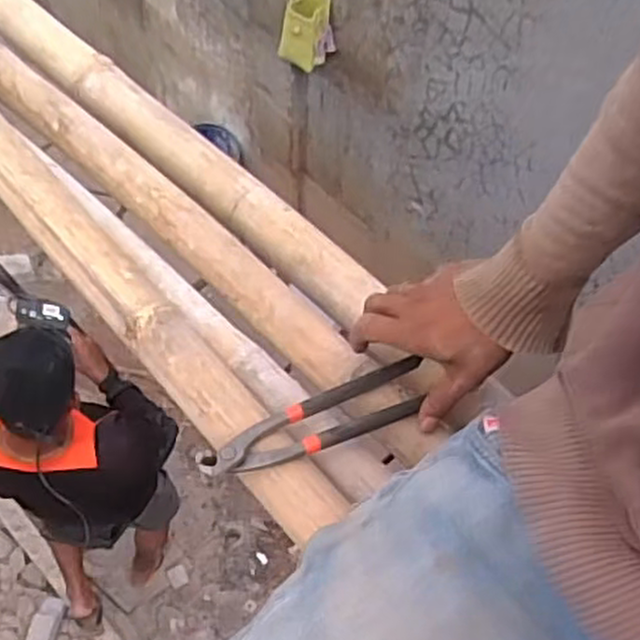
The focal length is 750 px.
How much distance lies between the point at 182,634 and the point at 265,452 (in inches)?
83.75

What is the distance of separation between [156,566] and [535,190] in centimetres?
171.8

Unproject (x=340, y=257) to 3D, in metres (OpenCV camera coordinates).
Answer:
(0.018, -0.055, 0.748)

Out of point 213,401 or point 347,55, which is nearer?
point 213,401

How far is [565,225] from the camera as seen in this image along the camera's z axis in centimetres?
53.4

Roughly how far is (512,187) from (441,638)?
1949 mm

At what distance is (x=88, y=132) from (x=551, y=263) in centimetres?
49.6

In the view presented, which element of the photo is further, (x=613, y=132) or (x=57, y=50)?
(x=57, y=50)

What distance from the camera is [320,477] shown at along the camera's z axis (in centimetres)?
60.9

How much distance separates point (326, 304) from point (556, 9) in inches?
54.30

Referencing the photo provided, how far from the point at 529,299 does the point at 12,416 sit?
1.094 metres

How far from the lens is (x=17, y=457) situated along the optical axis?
1499 mm

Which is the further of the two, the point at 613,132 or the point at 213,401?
the point at 213,401

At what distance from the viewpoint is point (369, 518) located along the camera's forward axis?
499mm

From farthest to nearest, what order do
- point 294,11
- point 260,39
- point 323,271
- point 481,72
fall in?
point 260,39, point 294,11, point 481,72, point 323,271

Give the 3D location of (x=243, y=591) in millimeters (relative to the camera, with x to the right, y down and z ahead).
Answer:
(-278, 981, 2555)

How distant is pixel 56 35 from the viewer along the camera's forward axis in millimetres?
899

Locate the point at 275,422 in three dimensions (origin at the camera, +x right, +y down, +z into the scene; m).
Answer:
(-0.038, 0.088, 0.622)

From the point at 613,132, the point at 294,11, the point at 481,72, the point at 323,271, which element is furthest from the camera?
the point at 294,11

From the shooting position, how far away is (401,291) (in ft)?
2.110

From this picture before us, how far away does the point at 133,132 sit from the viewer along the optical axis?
84.3 centimetres

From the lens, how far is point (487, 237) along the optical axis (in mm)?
2398

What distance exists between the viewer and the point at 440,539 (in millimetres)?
444
